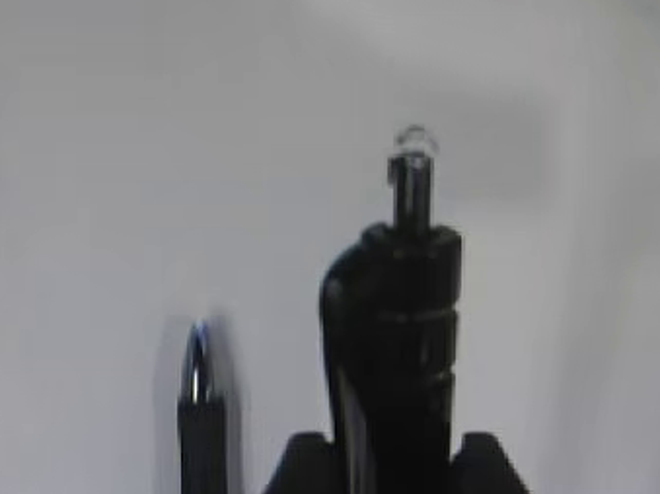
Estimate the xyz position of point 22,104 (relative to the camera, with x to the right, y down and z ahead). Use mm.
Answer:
(-75, -35, 241)

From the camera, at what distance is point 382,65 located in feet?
0.779

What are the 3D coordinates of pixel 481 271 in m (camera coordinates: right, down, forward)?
(0.038, 0.006, 0.234)

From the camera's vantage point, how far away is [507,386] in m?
0.233

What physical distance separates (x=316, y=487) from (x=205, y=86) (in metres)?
0.156

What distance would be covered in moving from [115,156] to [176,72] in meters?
0.025

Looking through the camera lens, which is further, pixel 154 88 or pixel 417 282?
pixel 154 88

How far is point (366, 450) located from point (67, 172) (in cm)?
15.5

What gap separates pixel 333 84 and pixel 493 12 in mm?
44

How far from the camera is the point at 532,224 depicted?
23.4cm

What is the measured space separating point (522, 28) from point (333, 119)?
0.052 m

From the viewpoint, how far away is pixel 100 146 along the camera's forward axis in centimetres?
24.0

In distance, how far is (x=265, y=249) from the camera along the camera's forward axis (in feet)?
0.778

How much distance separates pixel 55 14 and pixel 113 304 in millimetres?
73

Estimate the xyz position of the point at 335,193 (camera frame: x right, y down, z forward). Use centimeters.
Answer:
(0.1, -1.3, 23.7)

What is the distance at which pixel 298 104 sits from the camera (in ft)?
0.781

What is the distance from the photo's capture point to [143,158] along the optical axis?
240 mm

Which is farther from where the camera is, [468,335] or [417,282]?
[468,335]

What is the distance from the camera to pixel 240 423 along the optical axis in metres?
0.236

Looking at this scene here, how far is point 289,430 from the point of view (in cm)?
23.5
